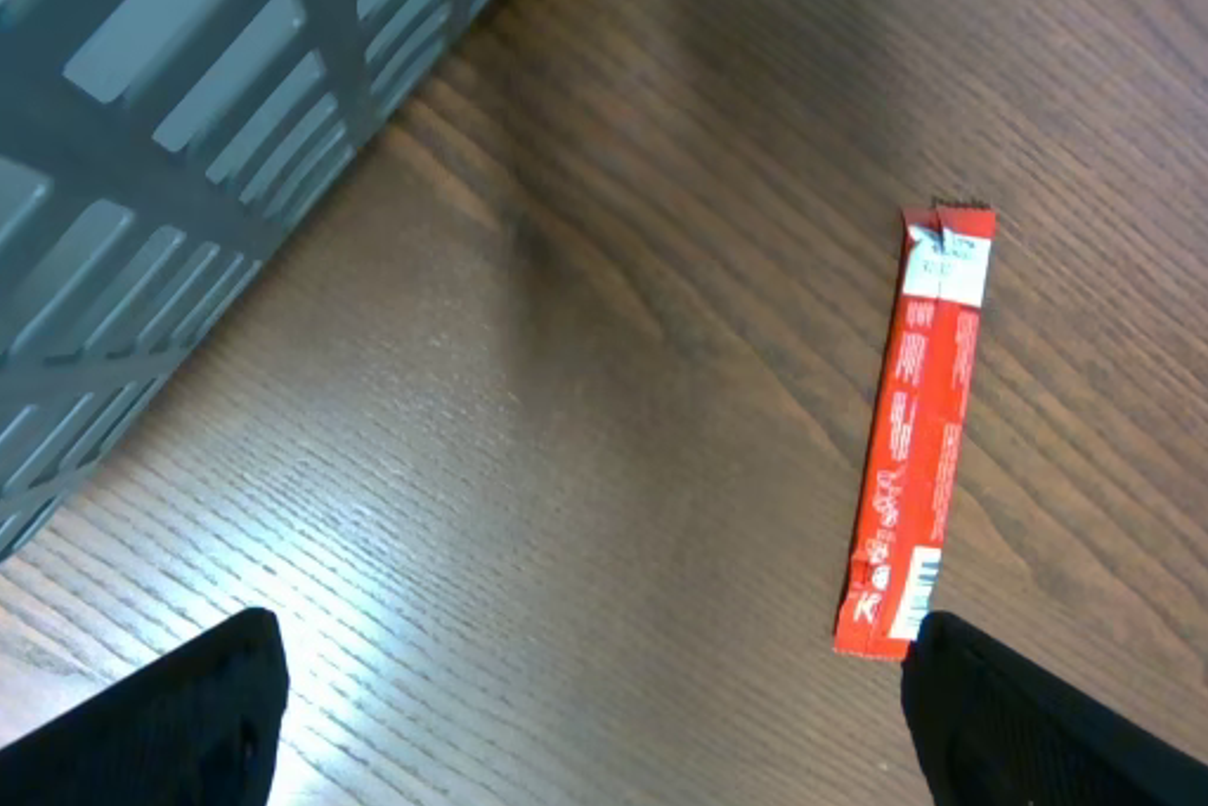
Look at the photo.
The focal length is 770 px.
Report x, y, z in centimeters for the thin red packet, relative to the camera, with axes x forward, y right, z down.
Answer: 26.2, 12.3, -5.2
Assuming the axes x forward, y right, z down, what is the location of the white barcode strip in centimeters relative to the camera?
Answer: 25.9, 11.4, 5.8
